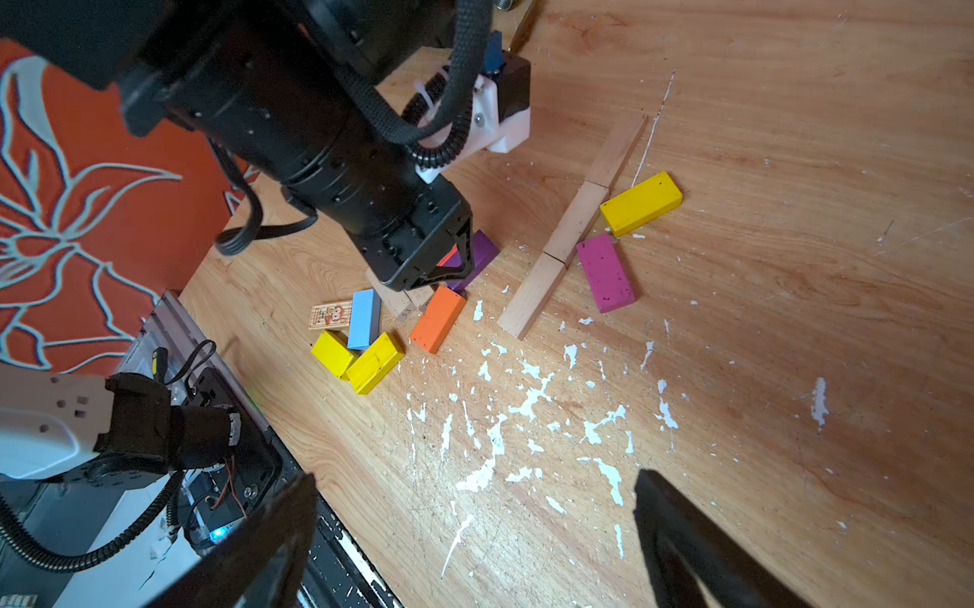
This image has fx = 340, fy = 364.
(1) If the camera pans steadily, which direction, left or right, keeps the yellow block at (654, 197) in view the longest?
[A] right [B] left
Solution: [A] right
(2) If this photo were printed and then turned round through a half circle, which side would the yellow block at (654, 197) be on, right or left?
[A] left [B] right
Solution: [A] left
